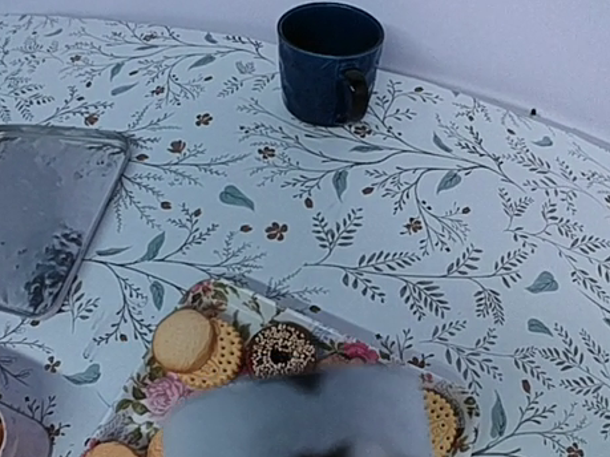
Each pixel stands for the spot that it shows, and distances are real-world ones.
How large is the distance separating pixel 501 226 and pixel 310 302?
175mm

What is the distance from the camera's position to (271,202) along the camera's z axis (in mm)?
357

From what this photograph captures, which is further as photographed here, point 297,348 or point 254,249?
point 254,249

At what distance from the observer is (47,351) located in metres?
0.279

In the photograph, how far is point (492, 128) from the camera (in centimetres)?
42.1

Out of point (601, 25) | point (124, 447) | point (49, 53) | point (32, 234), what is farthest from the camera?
point (49, 53)

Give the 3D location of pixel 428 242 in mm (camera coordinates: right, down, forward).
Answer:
(96, 10, 343)

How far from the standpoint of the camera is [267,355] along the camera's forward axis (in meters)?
0.270

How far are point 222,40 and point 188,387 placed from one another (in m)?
0.383

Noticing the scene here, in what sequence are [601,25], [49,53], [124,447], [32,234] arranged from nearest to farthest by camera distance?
[124,447]
[32,234]
[601,25]
[49,53]

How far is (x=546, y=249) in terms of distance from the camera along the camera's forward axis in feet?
1.134

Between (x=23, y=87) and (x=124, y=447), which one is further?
(x=23, y=87)

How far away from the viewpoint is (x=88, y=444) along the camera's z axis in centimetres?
23.2

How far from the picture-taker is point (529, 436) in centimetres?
26.2

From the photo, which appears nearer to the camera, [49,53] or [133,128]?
[133,128]

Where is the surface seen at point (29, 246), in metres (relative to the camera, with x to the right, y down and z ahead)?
(-0.223, 0.013, 0.321)

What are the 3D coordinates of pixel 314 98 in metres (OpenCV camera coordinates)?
(0.009, -0.110, 0.374)

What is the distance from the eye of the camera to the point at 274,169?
1.233 ft

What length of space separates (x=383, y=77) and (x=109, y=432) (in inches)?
16.02

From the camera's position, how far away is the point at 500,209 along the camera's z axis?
0.365 metres

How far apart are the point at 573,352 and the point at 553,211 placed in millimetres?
131

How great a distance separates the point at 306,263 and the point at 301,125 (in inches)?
5.60

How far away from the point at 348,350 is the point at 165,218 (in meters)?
0.174
